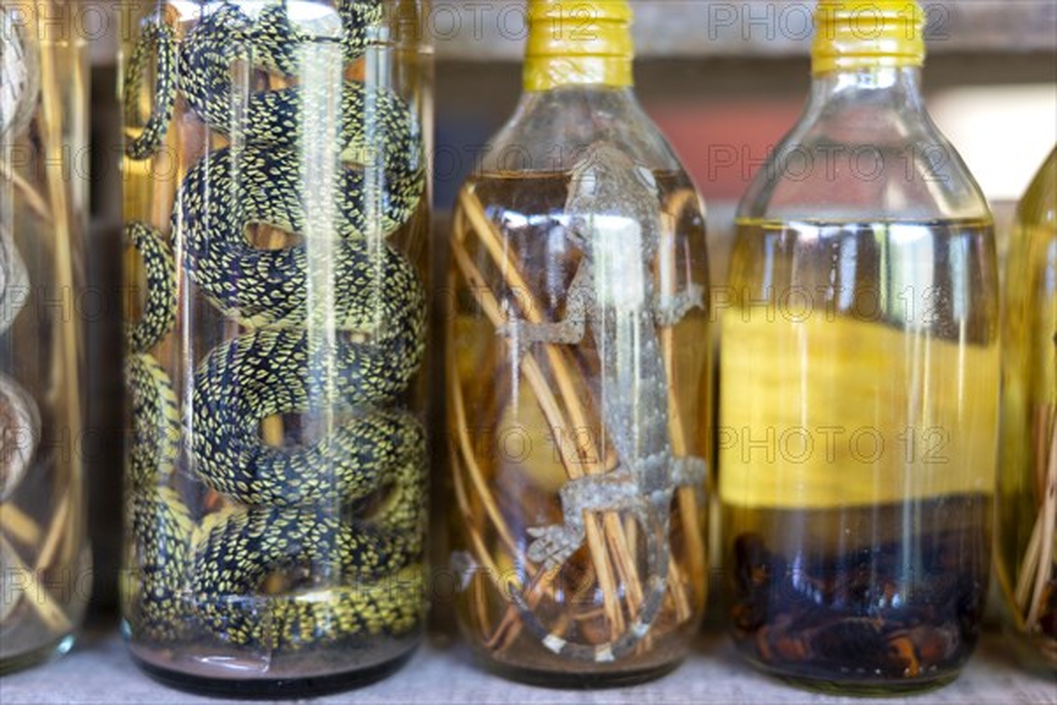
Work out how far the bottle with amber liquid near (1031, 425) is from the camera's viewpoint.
52.1cm

